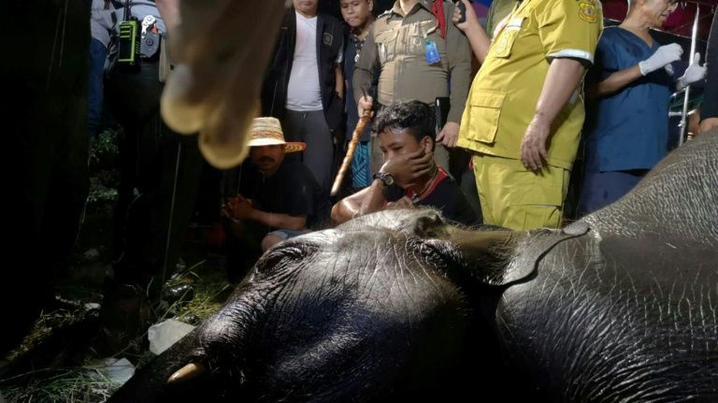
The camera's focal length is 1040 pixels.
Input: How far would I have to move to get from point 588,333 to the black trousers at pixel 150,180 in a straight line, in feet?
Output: Somewhere around 6.8 feet.
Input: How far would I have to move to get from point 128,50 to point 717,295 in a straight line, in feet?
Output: Somewhere around 9.0 feet.
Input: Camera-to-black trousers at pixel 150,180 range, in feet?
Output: Around 15.6 feet.
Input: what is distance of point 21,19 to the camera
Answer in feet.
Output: 13.7 feet or so.
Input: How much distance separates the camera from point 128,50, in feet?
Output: Close to 14.6 feet.
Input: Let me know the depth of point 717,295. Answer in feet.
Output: Roughly 14.7 feet.
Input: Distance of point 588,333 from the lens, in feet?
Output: It's about 14.6 feet away.
